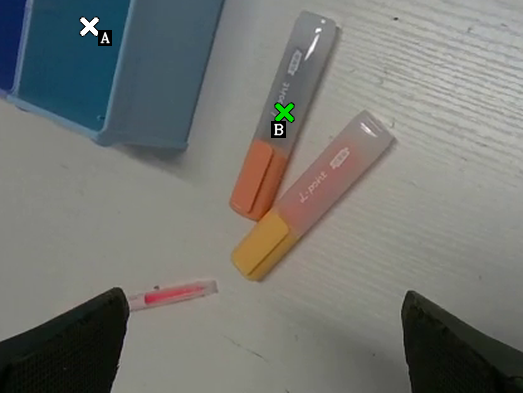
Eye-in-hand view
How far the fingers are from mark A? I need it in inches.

9.6

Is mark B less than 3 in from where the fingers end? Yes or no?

no

